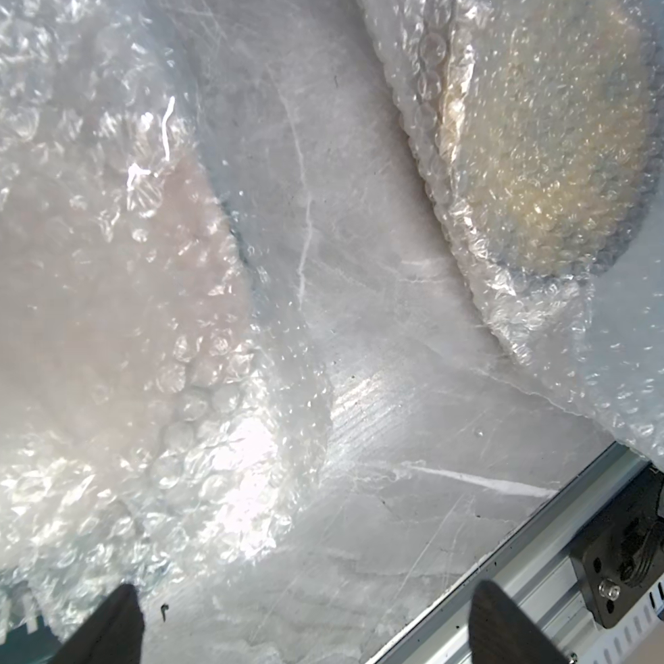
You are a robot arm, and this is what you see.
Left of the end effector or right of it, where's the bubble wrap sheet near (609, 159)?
Right, that's it.

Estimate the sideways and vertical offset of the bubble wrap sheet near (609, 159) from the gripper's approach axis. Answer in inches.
It's 6.4in to the right and 2.5in up.

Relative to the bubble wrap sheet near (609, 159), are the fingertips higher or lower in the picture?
The fingertips are lower in the picture.

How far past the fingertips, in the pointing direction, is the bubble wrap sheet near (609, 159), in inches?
Still 7.9in.

